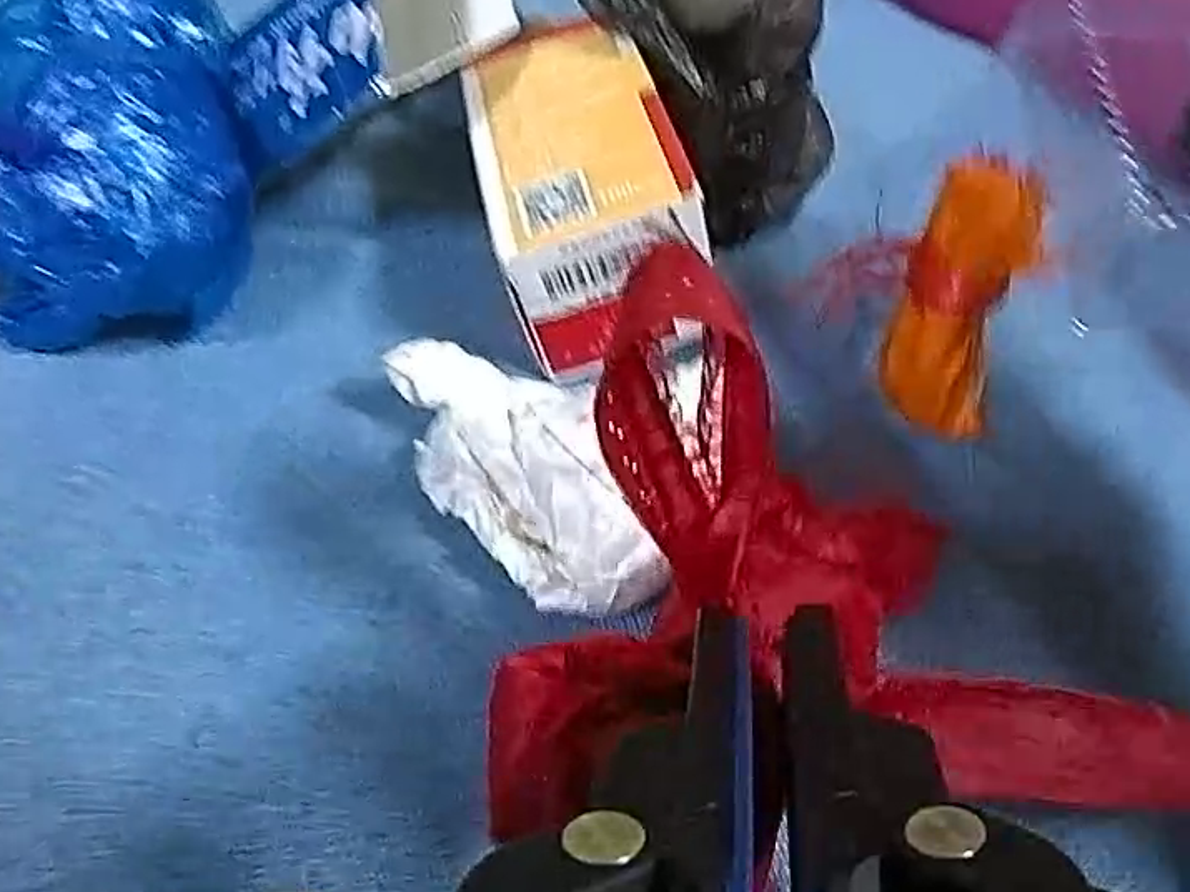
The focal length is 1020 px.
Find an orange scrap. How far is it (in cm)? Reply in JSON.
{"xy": [959, 290], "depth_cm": 23.6}
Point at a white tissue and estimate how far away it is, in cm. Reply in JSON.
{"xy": [535, 473], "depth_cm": 19.2}
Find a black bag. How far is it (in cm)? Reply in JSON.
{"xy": [709, 15], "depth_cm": 24.0}
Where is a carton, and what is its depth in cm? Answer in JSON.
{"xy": [585, 198], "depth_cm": 21.6}
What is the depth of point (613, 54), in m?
0.243
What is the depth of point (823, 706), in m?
0.096
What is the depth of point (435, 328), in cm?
24.5
